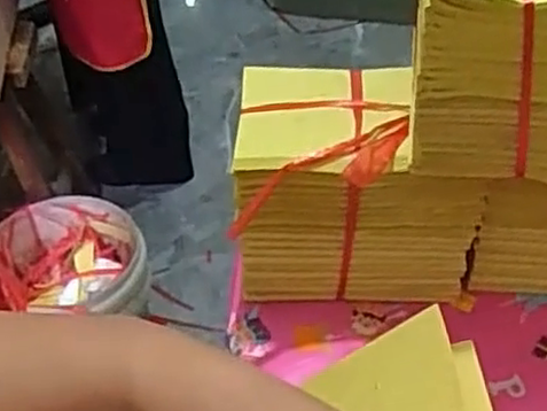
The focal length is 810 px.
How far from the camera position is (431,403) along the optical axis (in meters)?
0.469

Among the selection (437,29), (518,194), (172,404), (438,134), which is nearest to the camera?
(172,404)

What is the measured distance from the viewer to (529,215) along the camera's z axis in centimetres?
53.7

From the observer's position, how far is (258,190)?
51.3 centimetres

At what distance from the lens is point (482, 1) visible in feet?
1.320

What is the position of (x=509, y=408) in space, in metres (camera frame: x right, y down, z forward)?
(0.157, 0.134, 0.526)

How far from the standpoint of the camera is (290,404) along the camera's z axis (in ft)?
1.106

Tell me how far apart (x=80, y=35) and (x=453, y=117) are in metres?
1.147

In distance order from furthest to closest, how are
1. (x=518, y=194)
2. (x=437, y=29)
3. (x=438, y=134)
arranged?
(x=518, y=194) > (x=438, y=134) > (x=437, y=29)

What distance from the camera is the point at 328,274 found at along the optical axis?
0.570 m

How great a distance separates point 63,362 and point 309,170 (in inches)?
9.02

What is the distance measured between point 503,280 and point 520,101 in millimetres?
184

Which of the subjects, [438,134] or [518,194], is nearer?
[438,134]

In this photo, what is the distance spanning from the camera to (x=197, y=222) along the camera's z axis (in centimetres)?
172.2

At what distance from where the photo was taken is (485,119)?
1.484 feet

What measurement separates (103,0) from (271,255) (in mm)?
1025

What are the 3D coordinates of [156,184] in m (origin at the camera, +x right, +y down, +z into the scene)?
(-0.248, -0.047, 1.777)

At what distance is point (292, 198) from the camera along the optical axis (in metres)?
0.522

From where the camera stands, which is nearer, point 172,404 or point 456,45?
point 172,404

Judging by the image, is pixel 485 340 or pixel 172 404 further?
pixel 485 340

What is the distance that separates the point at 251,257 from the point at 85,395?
255 millimetres

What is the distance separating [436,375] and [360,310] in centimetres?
12.5

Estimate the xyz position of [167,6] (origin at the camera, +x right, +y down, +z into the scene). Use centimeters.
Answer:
(-31.0, -59.5, 244.5)
